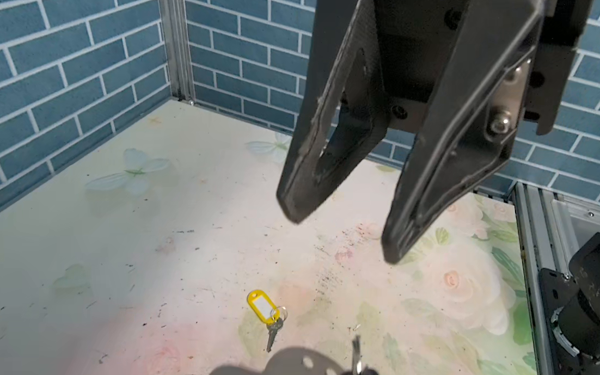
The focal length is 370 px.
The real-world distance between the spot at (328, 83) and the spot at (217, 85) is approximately 76.7cm.
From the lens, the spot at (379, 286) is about 49.0cm away.
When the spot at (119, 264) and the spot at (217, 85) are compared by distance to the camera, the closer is the spot at (119, 264).
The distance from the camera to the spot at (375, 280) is 49.7cm.
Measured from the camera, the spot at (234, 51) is 76.5cm away.
